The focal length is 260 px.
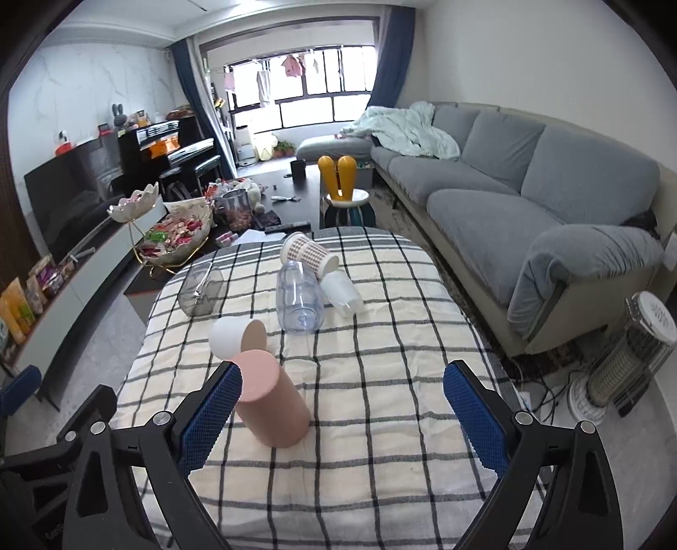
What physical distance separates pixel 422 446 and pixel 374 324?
0.639 feet

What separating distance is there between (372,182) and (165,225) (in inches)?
80.07

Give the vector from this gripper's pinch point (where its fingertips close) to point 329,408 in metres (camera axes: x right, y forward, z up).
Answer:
(-0.016, 0.161, -0.104)

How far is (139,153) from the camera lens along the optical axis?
1593mm

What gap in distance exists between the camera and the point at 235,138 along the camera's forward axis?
387.4cm

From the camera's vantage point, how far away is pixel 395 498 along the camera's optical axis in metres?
0.198

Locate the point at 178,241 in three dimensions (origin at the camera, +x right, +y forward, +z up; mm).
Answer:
(-512, 690, 155)

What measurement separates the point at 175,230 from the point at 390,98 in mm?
3112

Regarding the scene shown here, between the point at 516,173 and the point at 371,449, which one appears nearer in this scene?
the point at 371,449

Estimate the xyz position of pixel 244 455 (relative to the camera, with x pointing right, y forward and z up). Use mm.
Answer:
(-112, 241, -189)

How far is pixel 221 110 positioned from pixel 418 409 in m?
4.791

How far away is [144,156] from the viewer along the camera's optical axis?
64.93 inches

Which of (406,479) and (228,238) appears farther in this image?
(228,238)

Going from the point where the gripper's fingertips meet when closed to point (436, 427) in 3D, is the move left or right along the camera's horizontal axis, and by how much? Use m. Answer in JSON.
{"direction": "right", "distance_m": 0.108}

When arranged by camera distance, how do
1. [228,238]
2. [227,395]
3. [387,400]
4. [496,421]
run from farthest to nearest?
[228,238]
[387,400]
[227,395]
[496,421]

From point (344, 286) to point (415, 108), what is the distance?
2743 millimetres

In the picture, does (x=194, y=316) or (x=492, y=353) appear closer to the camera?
(x=492, y=353)

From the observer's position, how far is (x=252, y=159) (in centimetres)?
415.0

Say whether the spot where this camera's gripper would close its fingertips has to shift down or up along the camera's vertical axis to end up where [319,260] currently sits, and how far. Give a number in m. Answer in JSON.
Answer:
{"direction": "up", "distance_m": 0.089}

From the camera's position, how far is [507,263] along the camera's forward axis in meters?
0.636

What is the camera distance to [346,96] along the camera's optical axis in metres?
3.736

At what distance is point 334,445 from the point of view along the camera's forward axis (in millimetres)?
253

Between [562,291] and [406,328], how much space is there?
0.398 metres

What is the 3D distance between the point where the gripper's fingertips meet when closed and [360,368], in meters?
0.214

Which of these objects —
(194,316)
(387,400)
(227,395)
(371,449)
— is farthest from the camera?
(194,316)

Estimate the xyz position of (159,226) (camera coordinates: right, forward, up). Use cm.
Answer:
(-64.7, 73.9, 23.0)

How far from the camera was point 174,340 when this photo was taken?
0.382 m
